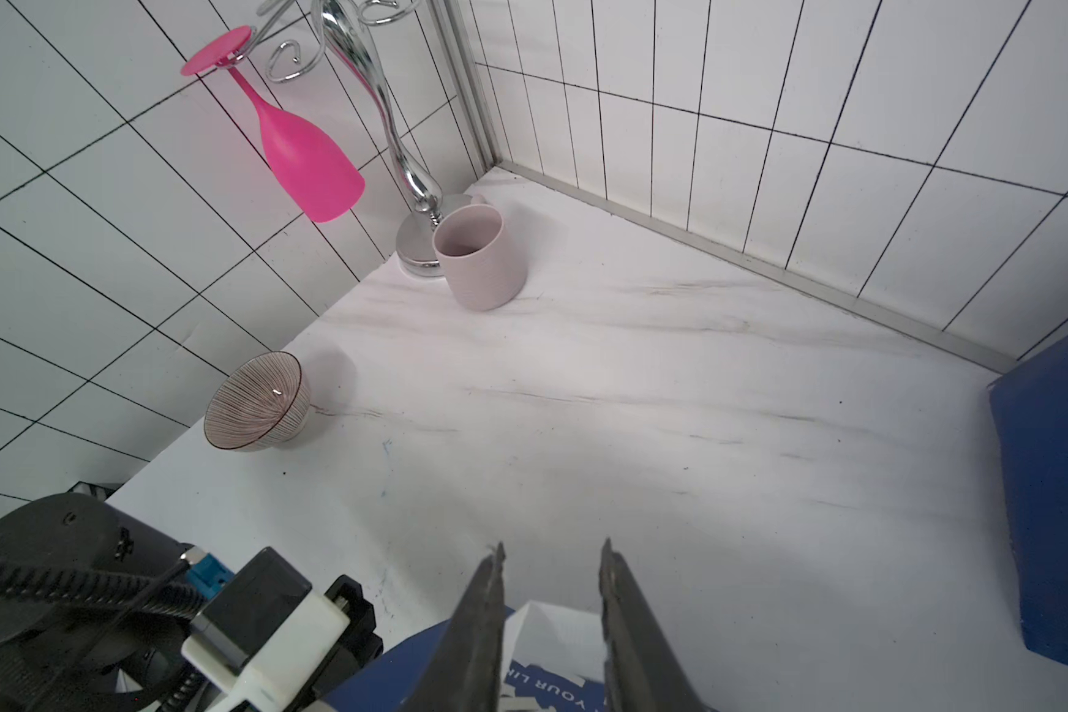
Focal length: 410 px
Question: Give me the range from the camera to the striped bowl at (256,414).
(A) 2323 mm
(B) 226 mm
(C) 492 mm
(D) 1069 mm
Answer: C

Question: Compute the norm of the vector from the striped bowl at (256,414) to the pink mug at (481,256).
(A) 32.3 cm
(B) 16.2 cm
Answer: A

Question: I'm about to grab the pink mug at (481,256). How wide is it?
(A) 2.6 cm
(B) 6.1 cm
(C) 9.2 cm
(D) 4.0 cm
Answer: C

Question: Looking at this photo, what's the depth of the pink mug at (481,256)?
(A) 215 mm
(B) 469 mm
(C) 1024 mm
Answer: B

